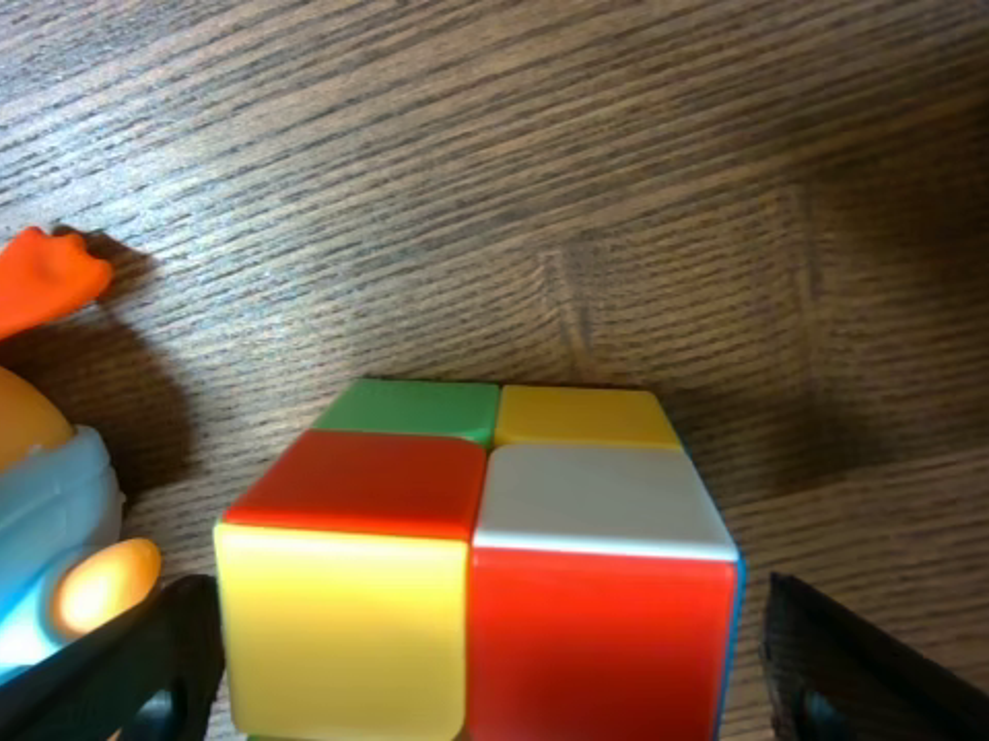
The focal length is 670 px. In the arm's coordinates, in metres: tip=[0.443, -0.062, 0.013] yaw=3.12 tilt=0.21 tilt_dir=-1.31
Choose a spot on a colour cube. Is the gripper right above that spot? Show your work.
Colour cube: pixel (479, 558)
Going straight down, the gripper lands at: (498, 529)
Error right in the image ~ 0.001 m
Error up in the image ~ 0.024 m (measured parallel to the ground, though from here the point appears below the landing spot)
Image right, in the arm's axes = (cos(yaw), sin(yaw)) = (cos(3.12), sin(3.12)) = (-1.000, 0.022)
Image up, in the arm's axes = (-sin(yaw), cos(yaw)) = (-0.022, -1.000)
Move = error right * image right + error up * image up = 0.001 * (-1.000, 0.022) + 0.024 * (-0.022, -1.000) = (-0.002, -0.024) m
New position = tip + move = (0.443, -0.062) + (-0.002, -0.024) = (0.441, -0.086) m
Length of the move = sqrt((-0.002)**2 + (-0.024)**2) = 0.024 m
Lined up (within 0.02 m)? 0.024 >= 0.02, so no
